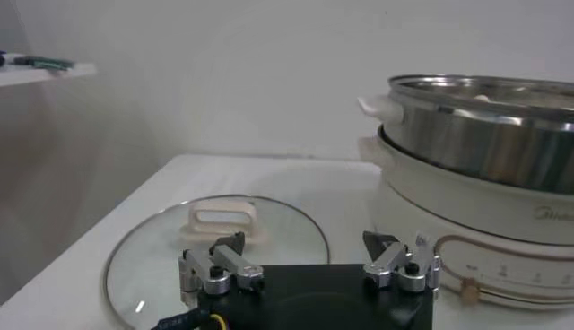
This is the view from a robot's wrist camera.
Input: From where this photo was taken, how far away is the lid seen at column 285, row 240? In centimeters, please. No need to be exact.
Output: Around 42 centimeters.
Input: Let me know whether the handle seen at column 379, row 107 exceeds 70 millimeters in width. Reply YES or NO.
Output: NO.
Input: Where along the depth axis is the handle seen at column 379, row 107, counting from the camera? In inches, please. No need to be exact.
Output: Around 14 inches.
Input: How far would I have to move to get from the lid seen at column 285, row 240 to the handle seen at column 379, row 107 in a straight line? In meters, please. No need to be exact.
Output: Around 0.22 meters.
